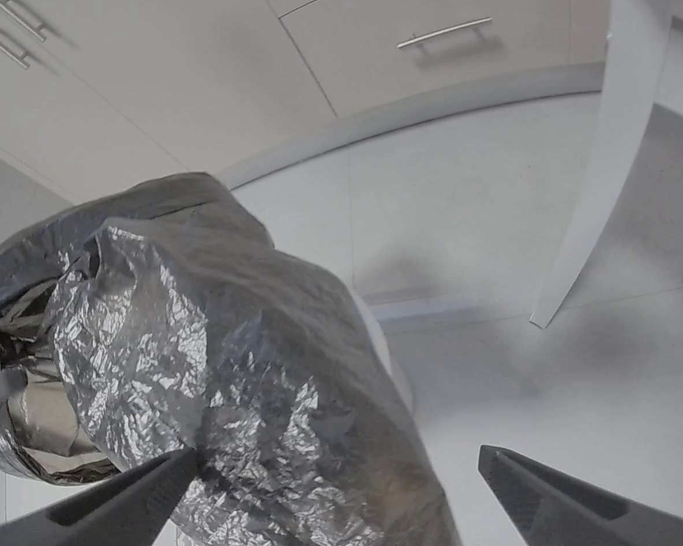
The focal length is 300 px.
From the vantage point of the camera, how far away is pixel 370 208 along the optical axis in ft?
1.85

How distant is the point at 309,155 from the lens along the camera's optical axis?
0.70m

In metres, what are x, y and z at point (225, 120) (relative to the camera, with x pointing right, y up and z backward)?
(-0.224, 0.302, -0.532)

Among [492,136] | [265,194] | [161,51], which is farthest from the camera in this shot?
[265,194]

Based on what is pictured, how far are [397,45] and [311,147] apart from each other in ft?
0.97

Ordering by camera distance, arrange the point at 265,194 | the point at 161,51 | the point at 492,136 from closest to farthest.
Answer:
1. the point at 161,51
2. the point at 492,136
3. the point at 265,194

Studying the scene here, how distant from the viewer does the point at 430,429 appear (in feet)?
1.19

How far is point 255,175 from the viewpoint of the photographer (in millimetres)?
741

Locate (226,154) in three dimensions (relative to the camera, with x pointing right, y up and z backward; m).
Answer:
(-0.247, 0.261, -0.608)

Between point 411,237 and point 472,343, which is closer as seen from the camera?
point 472,343

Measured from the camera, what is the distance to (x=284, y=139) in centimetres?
58.8

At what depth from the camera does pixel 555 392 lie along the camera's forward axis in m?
0.32

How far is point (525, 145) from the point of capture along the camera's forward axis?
49.0cm

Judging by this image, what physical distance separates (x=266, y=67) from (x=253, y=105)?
0.08 meters

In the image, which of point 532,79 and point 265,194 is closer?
point 532,79

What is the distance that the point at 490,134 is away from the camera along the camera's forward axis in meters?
0.53

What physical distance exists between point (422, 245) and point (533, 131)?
1.092 ft

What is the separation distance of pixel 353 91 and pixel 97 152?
583 mm

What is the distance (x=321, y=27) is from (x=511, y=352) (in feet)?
1.79

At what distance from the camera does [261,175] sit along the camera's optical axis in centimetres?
74.5

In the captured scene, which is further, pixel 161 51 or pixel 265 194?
pixel 265 194

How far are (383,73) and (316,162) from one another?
276 millimetres

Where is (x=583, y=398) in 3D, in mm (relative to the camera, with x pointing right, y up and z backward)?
(311, -152, -297)
